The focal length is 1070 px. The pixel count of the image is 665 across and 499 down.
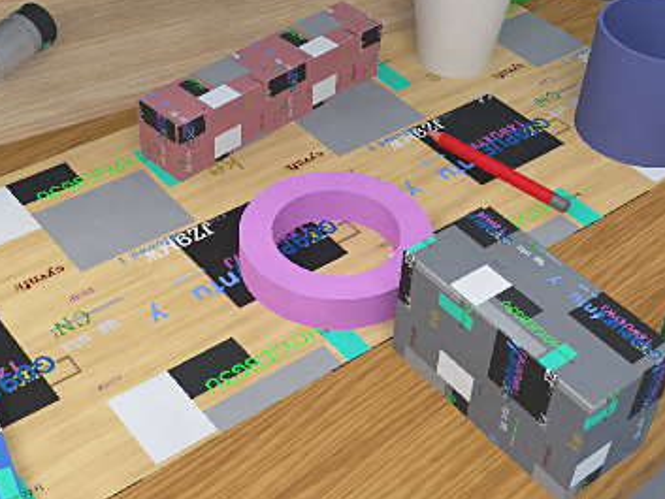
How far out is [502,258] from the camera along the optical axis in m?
0.54

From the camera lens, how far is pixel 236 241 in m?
0.65

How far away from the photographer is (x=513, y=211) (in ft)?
2.25

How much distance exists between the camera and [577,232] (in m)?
0.68

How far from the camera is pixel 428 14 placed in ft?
2.51

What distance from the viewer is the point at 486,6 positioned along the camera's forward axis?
75.0cm

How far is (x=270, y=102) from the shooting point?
71.8 cm

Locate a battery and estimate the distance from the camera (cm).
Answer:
(10, 44), 73.7 cm

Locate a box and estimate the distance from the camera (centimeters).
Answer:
[257,89], 70.1 centimeters
